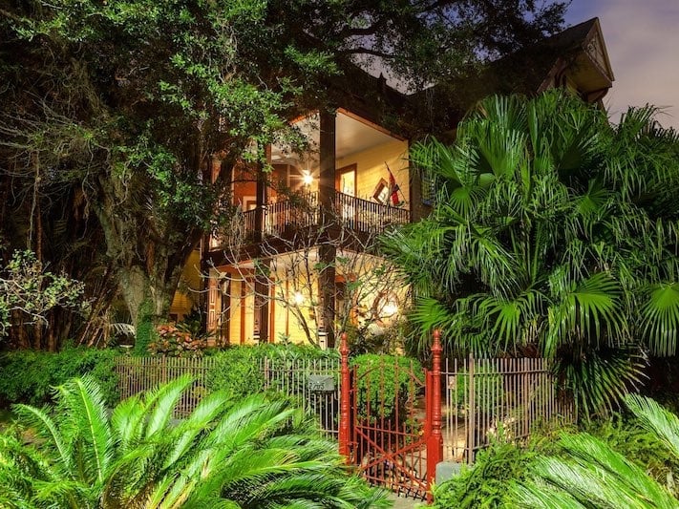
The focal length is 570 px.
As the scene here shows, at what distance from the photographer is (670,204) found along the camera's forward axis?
689cm

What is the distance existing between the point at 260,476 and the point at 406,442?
11.2ft

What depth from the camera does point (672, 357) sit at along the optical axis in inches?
318

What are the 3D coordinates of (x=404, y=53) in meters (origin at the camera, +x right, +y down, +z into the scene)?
(1.36, -4.22, 11.99)

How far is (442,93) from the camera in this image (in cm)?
1408

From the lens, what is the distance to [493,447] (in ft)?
15.7

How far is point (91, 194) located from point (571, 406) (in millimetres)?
10944

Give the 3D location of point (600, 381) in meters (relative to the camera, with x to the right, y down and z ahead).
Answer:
(2.95, 1.44, 6.47)

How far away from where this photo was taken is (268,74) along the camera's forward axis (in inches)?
427

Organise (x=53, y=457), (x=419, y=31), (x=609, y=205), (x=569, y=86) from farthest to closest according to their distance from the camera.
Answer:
1. (x=569, y=86)
2. (x=419, y=31)
3. (x=609, y=205)
4. (x=53, y=457)

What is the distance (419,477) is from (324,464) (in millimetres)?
2008

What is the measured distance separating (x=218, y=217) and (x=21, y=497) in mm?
7570

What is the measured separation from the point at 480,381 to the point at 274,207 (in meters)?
10.3

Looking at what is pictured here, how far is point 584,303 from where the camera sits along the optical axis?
19.7 feet

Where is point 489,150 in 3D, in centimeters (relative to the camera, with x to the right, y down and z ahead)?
(185, -128, 705)

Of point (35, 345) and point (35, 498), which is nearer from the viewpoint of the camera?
point (35, 498)

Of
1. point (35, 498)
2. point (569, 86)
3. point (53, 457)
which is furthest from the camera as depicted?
point (569, 86)

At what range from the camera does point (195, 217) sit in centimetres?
1075

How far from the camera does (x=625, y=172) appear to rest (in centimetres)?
661

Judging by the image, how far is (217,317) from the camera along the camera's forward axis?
16.7 m

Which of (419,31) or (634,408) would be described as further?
(419,31)

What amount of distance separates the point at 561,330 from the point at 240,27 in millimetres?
6739

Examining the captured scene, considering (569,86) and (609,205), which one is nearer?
(609,205)
